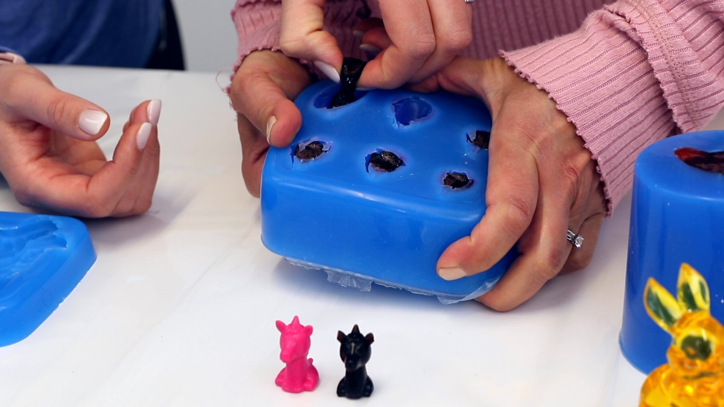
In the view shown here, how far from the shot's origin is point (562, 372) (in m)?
0.49

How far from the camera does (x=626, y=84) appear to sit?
1.91ft

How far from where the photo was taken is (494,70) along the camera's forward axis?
0.61m

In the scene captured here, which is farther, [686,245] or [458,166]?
[458,166]

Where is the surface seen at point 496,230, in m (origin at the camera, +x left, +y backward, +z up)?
(-0.09, -0.51, -0.02)

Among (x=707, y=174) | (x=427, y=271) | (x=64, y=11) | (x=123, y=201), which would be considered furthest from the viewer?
(x=64, y=11)

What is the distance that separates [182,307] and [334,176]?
16 cm

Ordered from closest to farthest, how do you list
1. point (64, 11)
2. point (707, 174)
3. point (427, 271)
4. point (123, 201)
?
point (707, 174) → point (427, 271) → point (123, 201) → point (64, 11)

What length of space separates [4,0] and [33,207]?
367 millimetres

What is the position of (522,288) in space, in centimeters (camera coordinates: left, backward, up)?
(-12, -55, -6)

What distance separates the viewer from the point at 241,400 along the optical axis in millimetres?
472

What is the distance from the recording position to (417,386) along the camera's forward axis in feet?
1.58

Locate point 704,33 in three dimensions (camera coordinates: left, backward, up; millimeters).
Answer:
(-270, -581, 134)

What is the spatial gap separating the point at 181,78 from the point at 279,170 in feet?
1.63

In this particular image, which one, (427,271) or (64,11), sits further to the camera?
(64,11)

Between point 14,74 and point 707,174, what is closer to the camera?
point 707,174

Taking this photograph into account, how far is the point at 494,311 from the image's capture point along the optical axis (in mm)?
561

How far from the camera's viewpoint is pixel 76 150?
2.44ft

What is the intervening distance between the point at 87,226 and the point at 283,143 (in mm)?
232

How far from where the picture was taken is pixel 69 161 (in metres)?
0.74

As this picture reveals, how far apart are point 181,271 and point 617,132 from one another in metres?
0.37

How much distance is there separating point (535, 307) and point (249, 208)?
294 mm

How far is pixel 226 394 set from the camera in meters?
0.48
